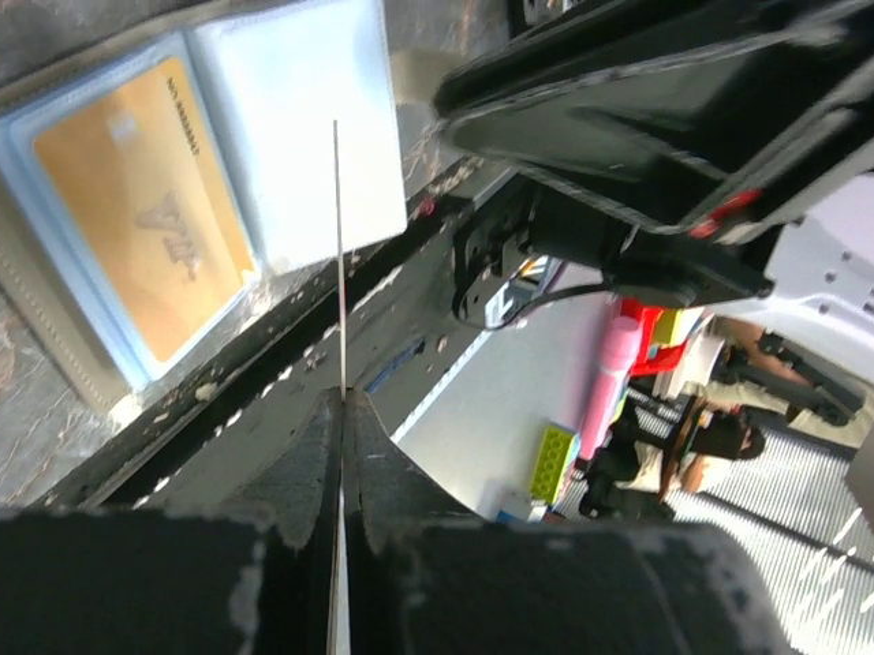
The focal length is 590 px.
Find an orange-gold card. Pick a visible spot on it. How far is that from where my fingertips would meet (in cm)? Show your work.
Where the fingertips would meet: pixel (342, 403), depth ≈ 14.9 cm
Orange-gold card: pixel (126, 156), depth ≈ 17.2 cm
Forward = object depth − fingertip depth = 17.2 − 14.9 = 2.3 cm
Right of the fingertips ≈ -6.4 cm
Down from the fingertips ≈ -6.9 cm
Total distance = √(forward² + right² + down²) = √(2.3² + (-6.4)² + (-6.9)²) = 9.7 cm
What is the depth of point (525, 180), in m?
0.40
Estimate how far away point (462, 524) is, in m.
0.03
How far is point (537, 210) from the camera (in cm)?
41.0
